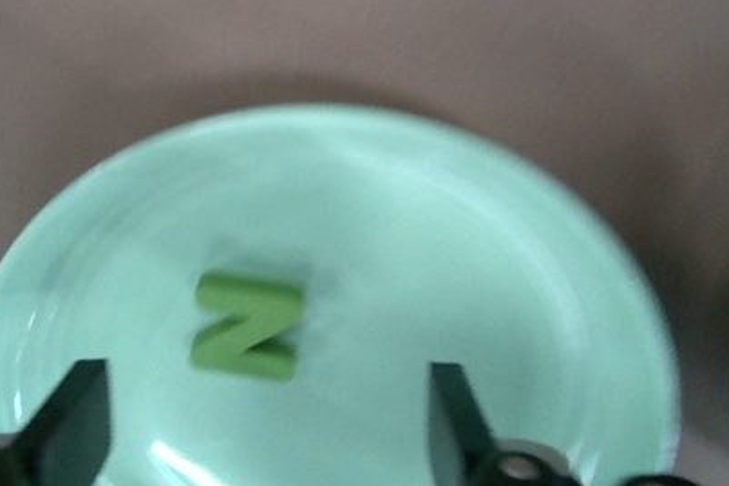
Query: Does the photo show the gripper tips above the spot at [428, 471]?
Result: Yes.
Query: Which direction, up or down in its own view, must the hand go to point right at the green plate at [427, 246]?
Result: Up.
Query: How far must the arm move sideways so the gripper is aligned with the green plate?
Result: Right: 0.043 metres.
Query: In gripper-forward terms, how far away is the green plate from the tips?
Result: Approx. 0.037 metres.
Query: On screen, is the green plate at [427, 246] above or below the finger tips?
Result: Above.
